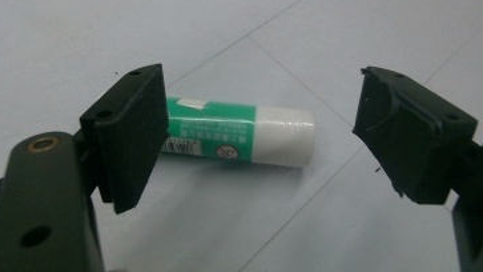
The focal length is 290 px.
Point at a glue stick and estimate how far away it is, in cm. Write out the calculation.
Location: (240, 132)
Edge pixels: (237, 159), (242, 105)
Size in pixels = sqrt((242 - 237)^2 + (159 - 105)^2) = 54 px
True size ≈ 2.4 cm
Depth = focal length * true size / size in pixels = 290 * 2.4 / 54 = 12.9 cm
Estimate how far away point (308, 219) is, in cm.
12.8
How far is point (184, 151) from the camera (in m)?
0.13
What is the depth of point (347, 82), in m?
0.16
